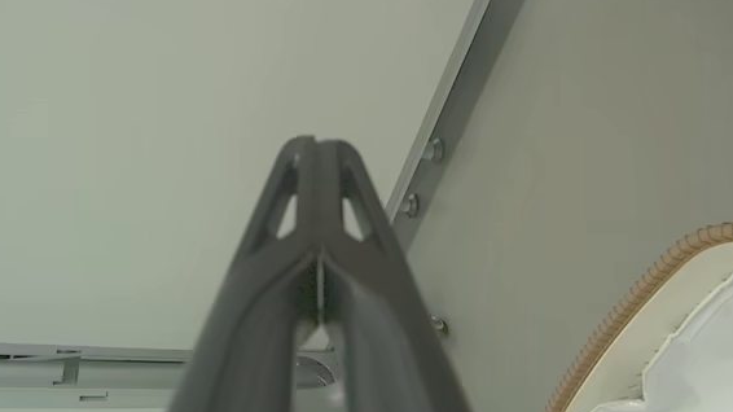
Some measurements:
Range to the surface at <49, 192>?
78.8 cm.

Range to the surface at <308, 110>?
81.6 cm.

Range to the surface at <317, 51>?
76.5 cm.

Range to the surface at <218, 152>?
81.9 cm.

